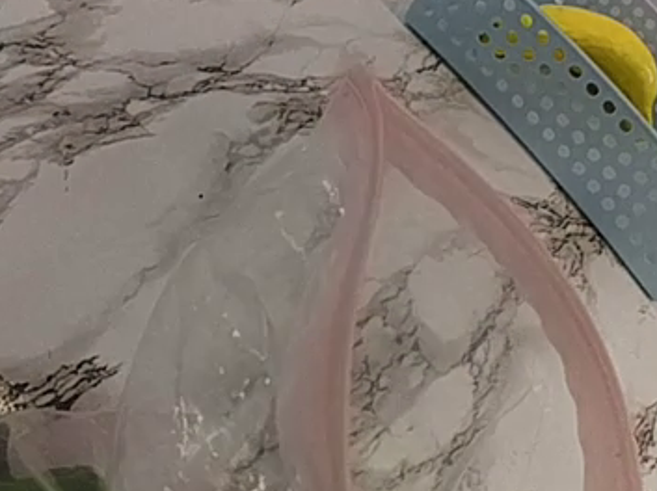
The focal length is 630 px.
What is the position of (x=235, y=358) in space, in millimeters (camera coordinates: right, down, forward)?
(-39, 46, 254)

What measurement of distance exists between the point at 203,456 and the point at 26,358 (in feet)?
0.26

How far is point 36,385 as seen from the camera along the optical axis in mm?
212

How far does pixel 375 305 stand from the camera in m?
0.29

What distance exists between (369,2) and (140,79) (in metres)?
0.20

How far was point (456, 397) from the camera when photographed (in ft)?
0.92

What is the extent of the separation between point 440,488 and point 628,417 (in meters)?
0.14

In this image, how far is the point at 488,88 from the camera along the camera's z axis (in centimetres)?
40.8

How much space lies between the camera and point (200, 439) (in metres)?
0.23

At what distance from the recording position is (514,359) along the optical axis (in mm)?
306

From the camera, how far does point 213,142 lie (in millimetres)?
306

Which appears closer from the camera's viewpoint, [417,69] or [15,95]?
[15,95]

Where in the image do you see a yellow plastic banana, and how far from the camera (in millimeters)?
(605,51), 416 millimeters

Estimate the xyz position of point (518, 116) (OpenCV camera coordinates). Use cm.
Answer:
(12.5, -8.9, 40.2)

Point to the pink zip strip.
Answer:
(598, 406)

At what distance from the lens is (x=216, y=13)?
1.188ft

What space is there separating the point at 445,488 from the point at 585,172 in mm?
232

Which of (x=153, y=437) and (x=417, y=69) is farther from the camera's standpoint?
(x=417, y=69)
